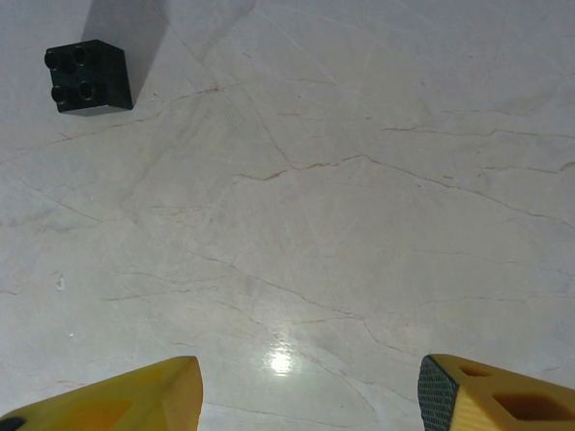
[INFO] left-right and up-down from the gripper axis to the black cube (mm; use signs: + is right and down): [-110, -63]
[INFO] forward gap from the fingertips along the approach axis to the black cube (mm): 134
